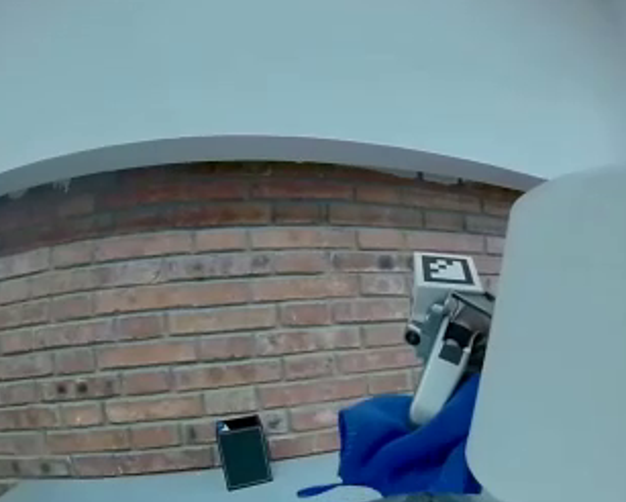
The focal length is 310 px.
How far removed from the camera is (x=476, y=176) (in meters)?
0.754

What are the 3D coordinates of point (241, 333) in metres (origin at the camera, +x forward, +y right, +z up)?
(0.691, -0.162, -0.174)

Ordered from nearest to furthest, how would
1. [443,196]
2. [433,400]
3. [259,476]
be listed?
1. [433,400]
2. [259,476]
3. [443,196]

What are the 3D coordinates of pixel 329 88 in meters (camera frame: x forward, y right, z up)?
(0.698, 0.019, 0.359)

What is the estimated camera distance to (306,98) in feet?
2.251

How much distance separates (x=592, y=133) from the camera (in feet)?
2.576

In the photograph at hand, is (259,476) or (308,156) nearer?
(259,476)

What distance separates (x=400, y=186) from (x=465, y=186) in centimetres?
20.1

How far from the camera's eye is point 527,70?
2.638 ft

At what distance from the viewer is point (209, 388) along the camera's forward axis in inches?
25.84

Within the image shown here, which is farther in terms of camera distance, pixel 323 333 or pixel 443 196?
pixel 443 196

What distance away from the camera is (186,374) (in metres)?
0.662

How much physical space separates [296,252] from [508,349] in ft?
2.049

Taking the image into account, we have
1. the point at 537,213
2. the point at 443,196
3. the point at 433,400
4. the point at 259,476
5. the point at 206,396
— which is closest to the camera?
the point at 537,213

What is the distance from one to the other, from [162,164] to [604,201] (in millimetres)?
806

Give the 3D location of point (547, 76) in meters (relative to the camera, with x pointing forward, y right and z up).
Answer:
(0.814, 0.696, 0.642)

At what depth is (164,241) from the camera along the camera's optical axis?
0.734 metres

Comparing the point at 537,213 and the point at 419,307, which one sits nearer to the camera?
the point at 537,213

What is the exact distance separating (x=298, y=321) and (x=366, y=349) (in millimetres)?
169

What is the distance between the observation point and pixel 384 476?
179 millimetres

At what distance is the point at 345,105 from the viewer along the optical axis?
27.16 inches

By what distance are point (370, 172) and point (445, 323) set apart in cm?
62.5

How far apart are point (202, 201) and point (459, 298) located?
65.6cm
